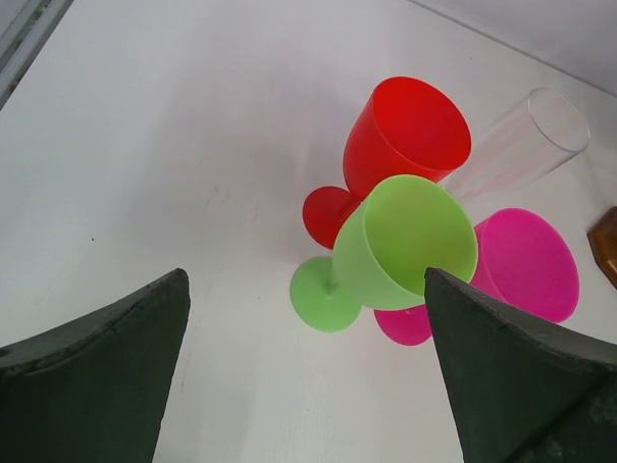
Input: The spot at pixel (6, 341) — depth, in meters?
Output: 0.299
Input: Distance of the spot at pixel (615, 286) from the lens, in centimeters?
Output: 52.4
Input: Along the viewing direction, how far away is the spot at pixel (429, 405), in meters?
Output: 0.383
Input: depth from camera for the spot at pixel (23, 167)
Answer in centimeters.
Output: 34.9
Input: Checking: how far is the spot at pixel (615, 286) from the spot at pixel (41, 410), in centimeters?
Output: 64.8
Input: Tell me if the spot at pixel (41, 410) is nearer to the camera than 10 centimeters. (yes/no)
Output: Yes.
